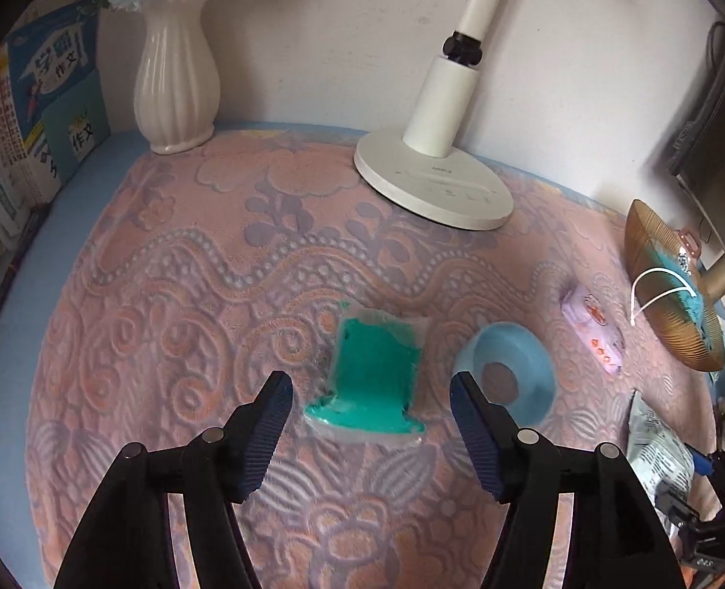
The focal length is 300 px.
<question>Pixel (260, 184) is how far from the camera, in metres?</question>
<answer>0.205 metres</answer>
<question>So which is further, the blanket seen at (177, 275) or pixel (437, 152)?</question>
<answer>pixel (437, 152)</answer>
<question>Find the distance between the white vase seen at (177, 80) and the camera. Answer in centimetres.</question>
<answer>17.1 centimetres</answer>
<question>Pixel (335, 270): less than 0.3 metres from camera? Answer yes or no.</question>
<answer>yes</answer>
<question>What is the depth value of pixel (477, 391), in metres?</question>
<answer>0.095 metres</answer>
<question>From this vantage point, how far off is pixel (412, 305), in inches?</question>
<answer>6.9 inches</answer>
